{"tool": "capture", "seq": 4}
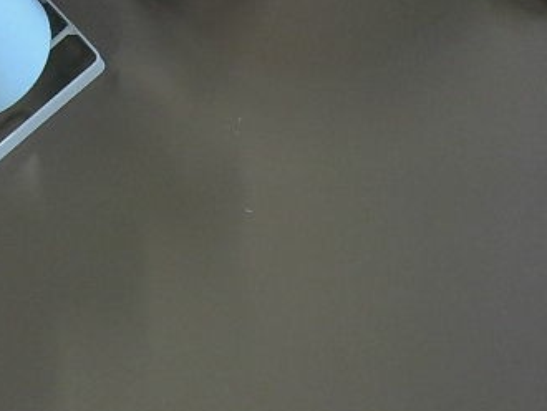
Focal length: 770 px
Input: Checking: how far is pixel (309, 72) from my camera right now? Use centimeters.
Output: 43.3 cm
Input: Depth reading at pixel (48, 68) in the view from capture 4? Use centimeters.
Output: 42.6 cm
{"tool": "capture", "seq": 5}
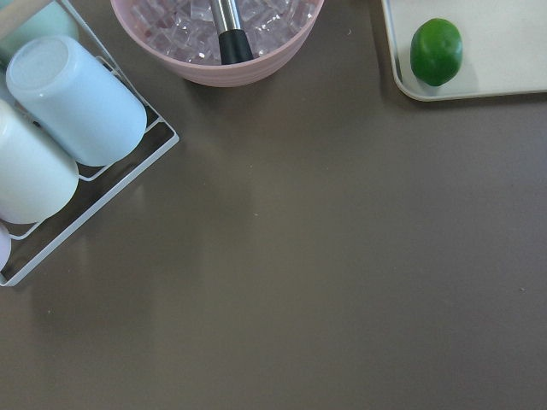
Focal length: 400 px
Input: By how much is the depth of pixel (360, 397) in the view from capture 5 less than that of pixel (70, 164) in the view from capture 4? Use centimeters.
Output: 6.0 cm
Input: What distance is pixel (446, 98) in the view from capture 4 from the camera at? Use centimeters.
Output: 43.0 cm
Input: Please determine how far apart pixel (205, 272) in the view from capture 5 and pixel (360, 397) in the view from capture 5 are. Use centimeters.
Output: 18.6 cm
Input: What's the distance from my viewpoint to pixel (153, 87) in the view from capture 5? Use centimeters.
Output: 43.4 cm
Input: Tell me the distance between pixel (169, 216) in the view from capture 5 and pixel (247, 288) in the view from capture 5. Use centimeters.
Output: 10.7 cm
